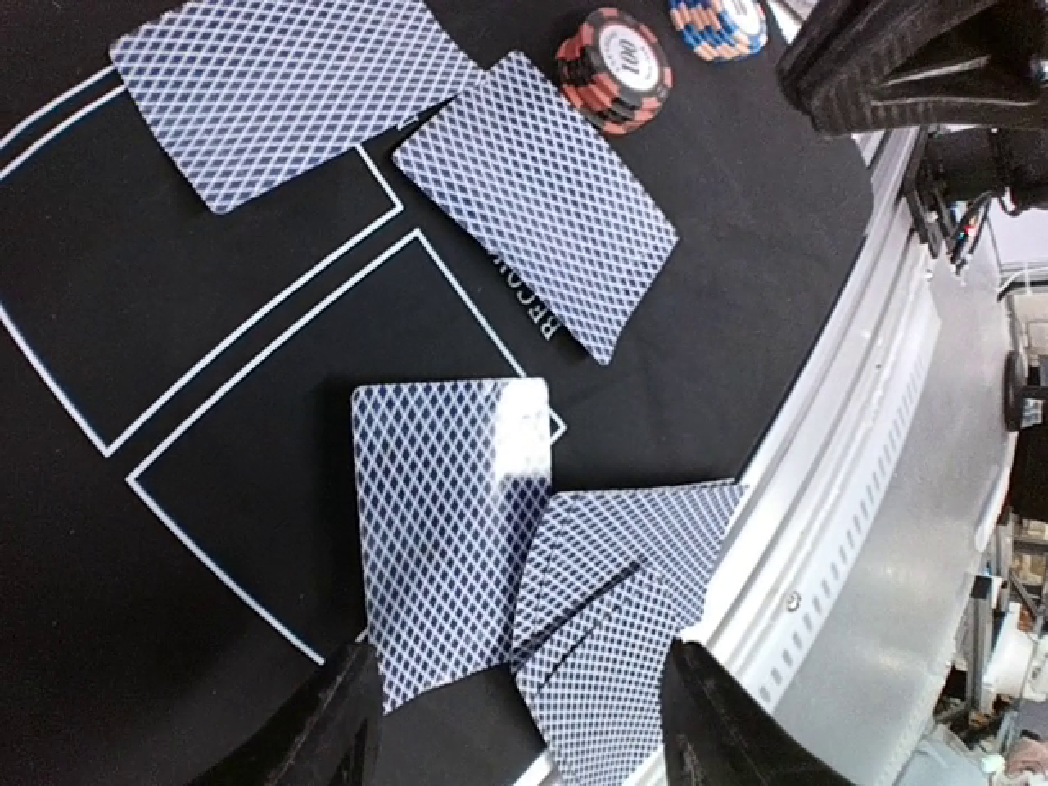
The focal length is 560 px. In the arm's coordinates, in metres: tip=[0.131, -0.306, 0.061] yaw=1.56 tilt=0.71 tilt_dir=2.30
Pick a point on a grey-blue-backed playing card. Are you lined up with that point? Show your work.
Grey-blue-backed playing card: pixel (511, 162)
Going straight down, the gripper lands at: (420, 591)
Gap right in the picture ≈ 0.028 m
Gap up in the picture ≈ 0.116 m
Picture right, in the arm's axes = (cos(yaw), sin(yaw)) = (cos(1.56), sin(1.56)) = (0.011, 1.000)
Picture up, in the arm's axes = (-sin(yaw), cos(yaw)) = (-1.000, 0.011)
Move = gap right * picture right + gap up * picture up = 0.028 * (0.011, 1.000) + 0.116 * (-1.000, 0.011) = (-0.116, 0.029) m
Goal = tip + move = (0.131, -0.306) + (-0.116, 0.029) = (0.015, -0.277) m
Distance to move = sqrt((-0.116)^2 + 0.029^2) = 0.120 m
Lined up (within 0.02 m)? 0.120 >= 0.02, so no
